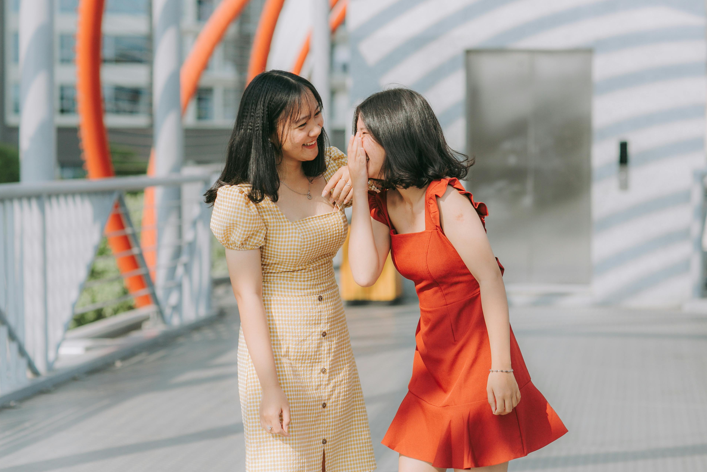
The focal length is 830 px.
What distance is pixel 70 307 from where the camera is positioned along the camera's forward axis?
204 inches

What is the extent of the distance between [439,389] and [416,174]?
1.95 ft

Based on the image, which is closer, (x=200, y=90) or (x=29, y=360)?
(x=29, y=360)

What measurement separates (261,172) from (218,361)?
12.4ft

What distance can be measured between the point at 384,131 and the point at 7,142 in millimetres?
37224

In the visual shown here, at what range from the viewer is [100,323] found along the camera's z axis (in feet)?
21.5

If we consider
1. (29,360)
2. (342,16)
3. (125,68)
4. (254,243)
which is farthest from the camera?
(125,68)

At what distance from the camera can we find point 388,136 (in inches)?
85.0

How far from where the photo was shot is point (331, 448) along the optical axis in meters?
2.28

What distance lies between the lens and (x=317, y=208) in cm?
229

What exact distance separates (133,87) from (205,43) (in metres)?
28.5

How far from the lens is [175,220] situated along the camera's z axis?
23.3 feet

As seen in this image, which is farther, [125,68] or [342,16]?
[125,68]

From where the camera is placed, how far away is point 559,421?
2.31 m

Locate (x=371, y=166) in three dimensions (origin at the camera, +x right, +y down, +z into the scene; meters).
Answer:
(0.05, -0.19, 2.19)

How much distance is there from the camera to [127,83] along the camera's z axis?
38.9m

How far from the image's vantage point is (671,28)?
7912 mm

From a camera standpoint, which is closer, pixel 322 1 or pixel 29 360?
pixel 29 360

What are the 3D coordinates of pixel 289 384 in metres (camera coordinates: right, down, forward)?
(-0.17, 0.39, 2.18)

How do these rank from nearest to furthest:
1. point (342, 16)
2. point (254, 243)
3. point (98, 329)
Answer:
point (254, 243) < point (98, 329) < point (342, 16)

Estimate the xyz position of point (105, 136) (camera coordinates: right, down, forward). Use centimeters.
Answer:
(-295, -118, 985)

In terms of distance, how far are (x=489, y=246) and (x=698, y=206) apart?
620 centimetres

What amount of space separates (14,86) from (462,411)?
3788 centimetres
